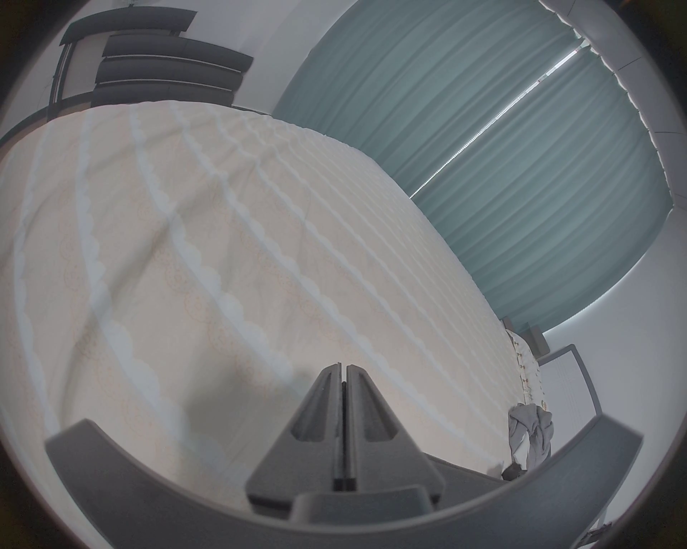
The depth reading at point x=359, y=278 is 25.0 cm.
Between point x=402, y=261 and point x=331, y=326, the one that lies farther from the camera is point x=402, y=261.
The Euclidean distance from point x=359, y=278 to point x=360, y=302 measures 3.8 cm.
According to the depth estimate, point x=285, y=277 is 17.6 cm from the camera.
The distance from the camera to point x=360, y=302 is 22.4 cm.
